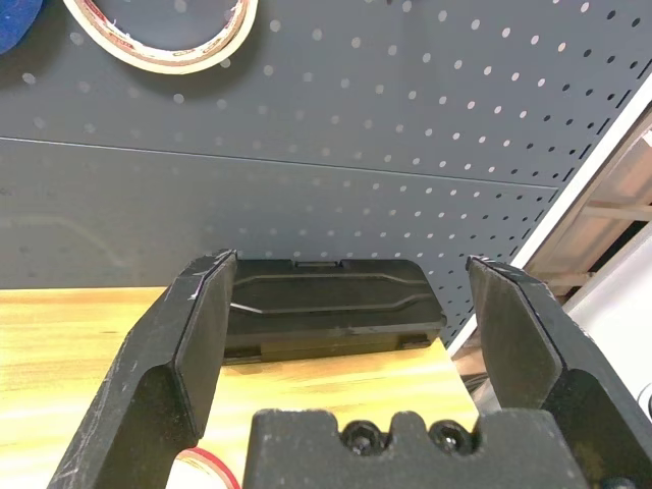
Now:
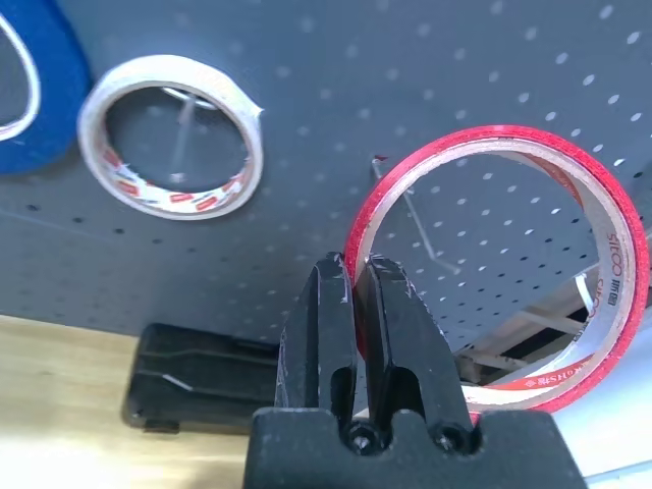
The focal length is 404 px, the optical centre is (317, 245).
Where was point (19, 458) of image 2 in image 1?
hidden
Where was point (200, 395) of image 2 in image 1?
[272, 316]
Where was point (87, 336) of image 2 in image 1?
[140, 293]
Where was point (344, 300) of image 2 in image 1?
on the gripper
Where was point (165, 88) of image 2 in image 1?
out of view
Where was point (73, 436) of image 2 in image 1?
hidden
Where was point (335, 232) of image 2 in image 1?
[364, 70]
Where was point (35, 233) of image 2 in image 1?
[50, 161]
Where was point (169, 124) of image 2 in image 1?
out of view
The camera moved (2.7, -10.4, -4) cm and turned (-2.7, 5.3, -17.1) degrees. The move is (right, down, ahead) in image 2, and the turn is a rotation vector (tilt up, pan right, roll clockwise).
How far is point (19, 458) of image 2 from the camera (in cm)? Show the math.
Match in image 1: hidden, so can't triangulate
Depth ≈ 28.0 cm
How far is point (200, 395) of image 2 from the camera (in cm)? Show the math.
Match in image 1: (272, 316)
Lens distortion: small
With the camera's turn undone = (272, 316) rotated by (2.7, -5.3, 17.1) degrees = (218, 276)
Disparity in y = 276 - 395 = -119 px
Pixels from centre = 276 - 245 = 31 px
Depth = (focal length · move down - pixels from centre · move ahead) / disparity = (404 · (-10.4) - 31 · (-4)) / (-119) = (-4201.6 - (-124)) / (-119) = -4077.6 / (-119) = 34.3 cm
